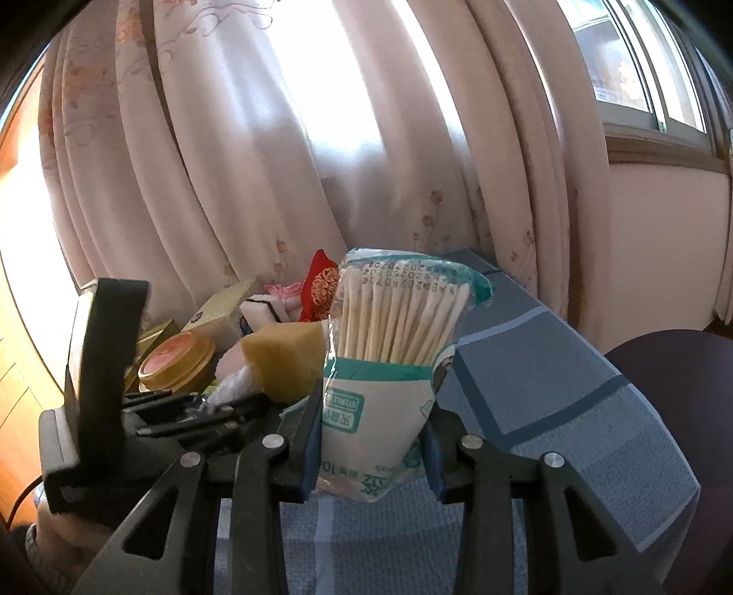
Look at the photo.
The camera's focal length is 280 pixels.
checking depth order, the spot at pixel (298, 462) or the spot at pixel (518, 409) nearer the camera?
Answer:
the spot at pixel (298, 462)
Roughly how far is the spot at pixel (284, 219) from the spot at pixel (298, 462) in the actual scene? I need it in centimeters.
Answer:
roughly 36 cm
What's the depth of the spot at pixel (492, 391) in this frame? I need it in centimeters.
Answer:
roughly 18 cm
